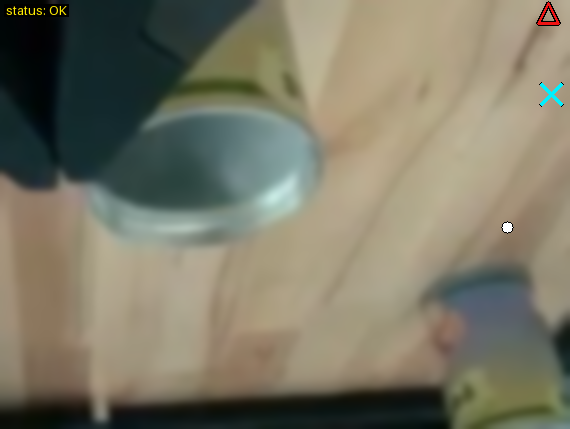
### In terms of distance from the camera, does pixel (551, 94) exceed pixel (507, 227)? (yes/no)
no

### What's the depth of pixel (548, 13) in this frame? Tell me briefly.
Pixel (548, 13) appears at a camera distance of 384 mm.

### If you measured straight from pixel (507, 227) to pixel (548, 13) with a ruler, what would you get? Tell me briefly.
Measured in 3D, the distance from pixel (507, 227) to pixel (548, 13) is 162 mm.

